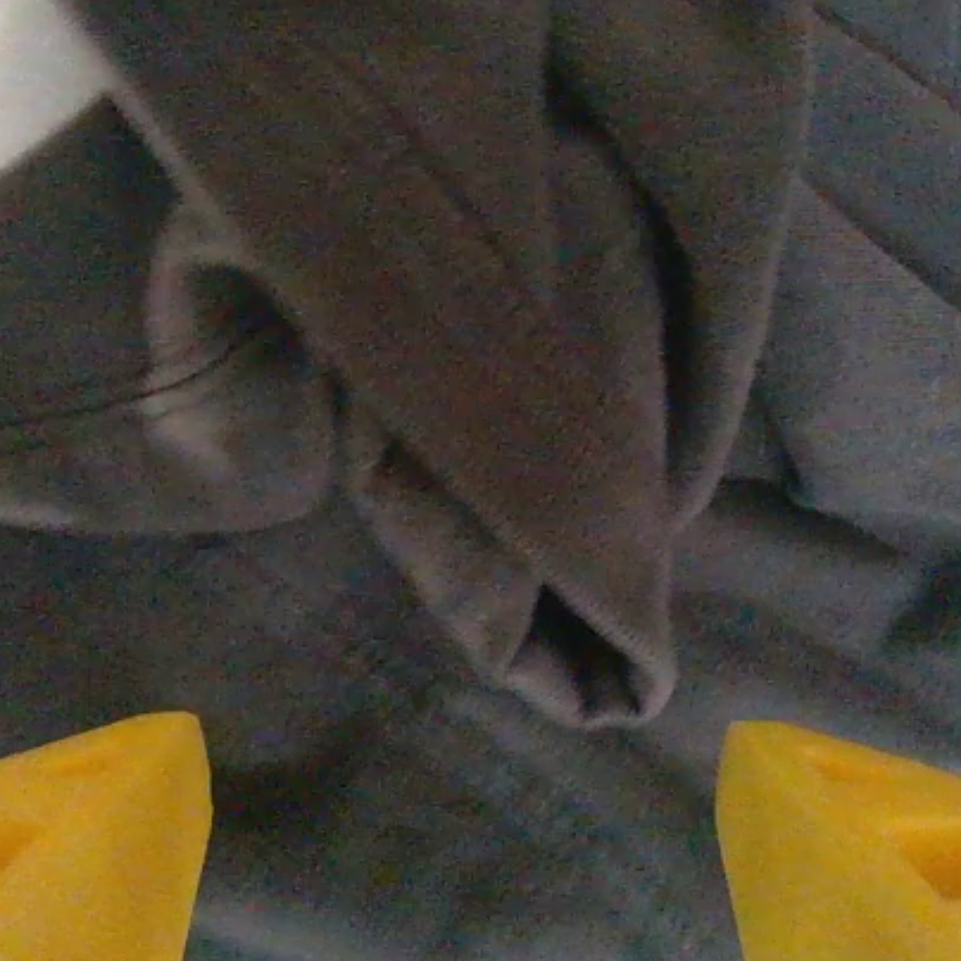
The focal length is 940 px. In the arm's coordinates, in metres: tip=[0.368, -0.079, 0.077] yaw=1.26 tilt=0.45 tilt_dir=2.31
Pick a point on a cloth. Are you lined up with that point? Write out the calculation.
Cloth: pixel (419, 498)
Going straight down, the gripper lands at: (373, 605)
Offset right in the image ≈ 0.004 m
Offset up in the image ≈ 0.020 m
Image right, in the arm's axes = (cos(yaw), sin(yaw)) = (cos(1.26), sin(1.26)) = (0.306, 0.952)
Image up, in the arm's axes = (-sin(yaw), cos(yaw)) = (-0.952, 0.306)
Move = offset right × image right + offset up × image up = 0.004 × (0.306, 0.952) + 0.020 × (-0.952, 0.306) = (-0.018, 0.010) m
New position = tip + move = (0.368, -0.079) + (-0.018, 0.010) = (0.350, -0.069) m
Length of the move = √((-0.018)² + 0.010²) = 0.021 m
Lined up (within 0.02 m)? 0.021 ≥ 0.02, so no
